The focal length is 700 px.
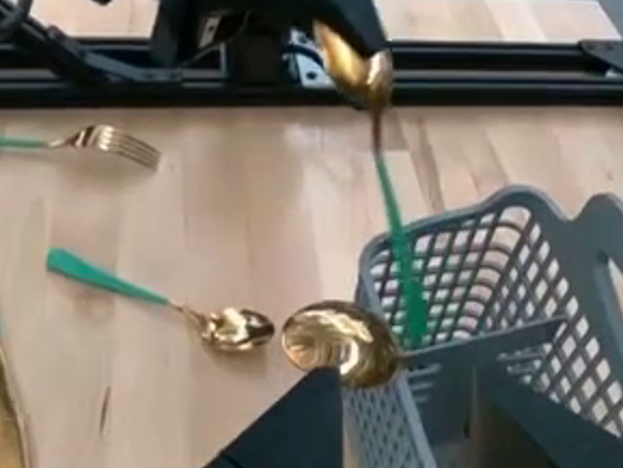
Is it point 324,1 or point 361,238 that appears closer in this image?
point 324,1

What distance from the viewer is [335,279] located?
19.97 inches

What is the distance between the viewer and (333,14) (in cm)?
30.3

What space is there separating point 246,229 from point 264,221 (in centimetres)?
1.6

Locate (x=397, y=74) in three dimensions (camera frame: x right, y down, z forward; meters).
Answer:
(0.082, -0.150, 0.673)

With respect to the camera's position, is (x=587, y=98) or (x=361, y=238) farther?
(x=587, y=98)

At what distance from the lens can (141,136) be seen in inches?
23.38

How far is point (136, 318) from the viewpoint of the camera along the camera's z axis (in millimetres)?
470

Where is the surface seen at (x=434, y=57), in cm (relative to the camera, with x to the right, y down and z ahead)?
(11.9, -16.9, 68.2)

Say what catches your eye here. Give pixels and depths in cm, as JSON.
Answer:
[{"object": "held spoon", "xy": [363, 85], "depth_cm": 31.8}]

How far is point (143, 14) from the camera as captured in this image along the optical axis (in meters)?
0.706

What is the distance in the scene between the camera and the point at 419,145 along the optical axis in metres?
0.614

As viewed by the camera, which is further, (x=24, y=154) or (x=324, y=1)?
(x=24, y=154)

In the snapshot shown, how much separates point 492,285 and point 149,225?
0.263 m

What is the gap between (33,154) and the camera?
0.569m

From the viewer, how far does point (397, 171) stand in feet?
1.936

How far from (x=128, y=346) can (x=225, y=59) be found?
283mm

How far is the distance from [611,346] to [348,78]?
0.558 ft
